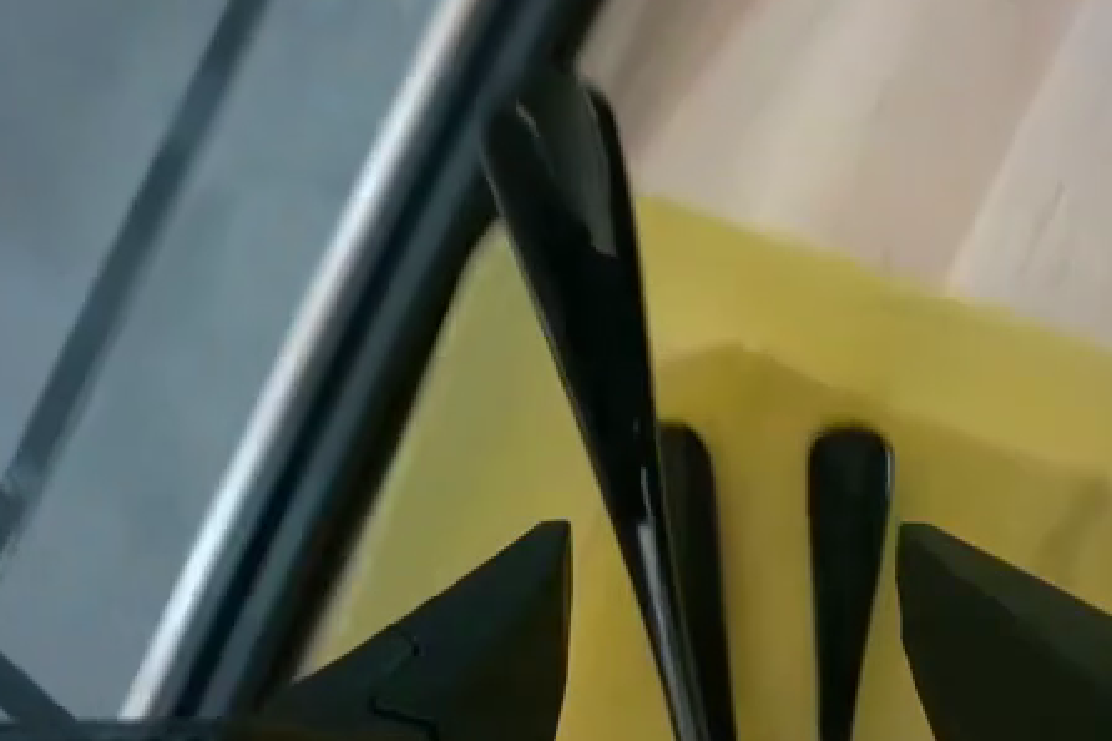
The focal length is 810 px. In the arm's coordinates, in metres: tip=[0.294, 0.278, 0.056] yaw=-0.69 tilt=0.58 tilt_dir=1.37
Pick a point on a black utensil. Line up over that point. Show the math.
Black utensil: pixel (851, 457)
Spot straight below the gripper: (798, 551)
Gap right in the image ≈ 0.012 m
Gap up in the image ≈ 0.018 m
Image right, in the arm's axes = (cos(yaw), sin(yaw)) = (cos(-0.69), sin(-0.69)) = (0.771, -0.637)
Image up, in the arm's axes = (-sin(yaw), cos(yaw)) = (0.637, 0.771)
Move = gap right * image right + gap up * image up = 0.012 * (0.771, -0.637) + 0.018 * (0.637, 0.771) = (0.021, 0.006) m
New position = tip + move = (0.294, 0.278) + (0.021, 0.006) = (0.315, 0.284) m
Distance to move = sqrt(0.021^2 + 0.006^2) = 0.022 m
Already lined up (within 0.02 m)? 0.022 >= 0.02, so no
